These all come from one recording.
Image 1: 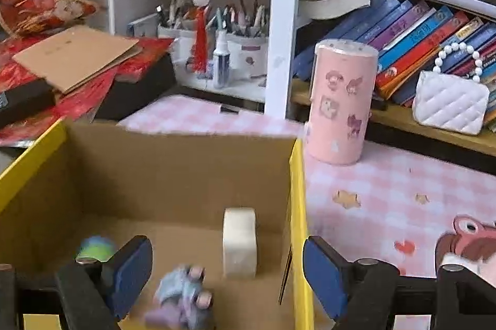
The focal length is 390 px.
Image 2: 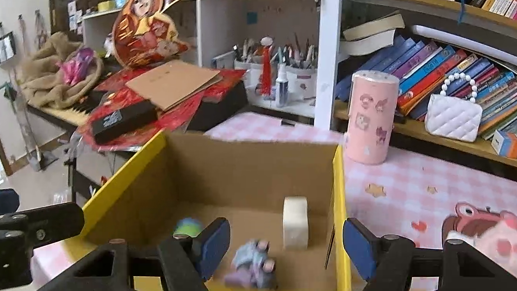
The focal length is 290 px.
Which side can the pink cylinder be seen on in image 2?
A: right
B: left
A
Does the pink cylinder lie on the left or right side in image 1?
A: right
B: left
A
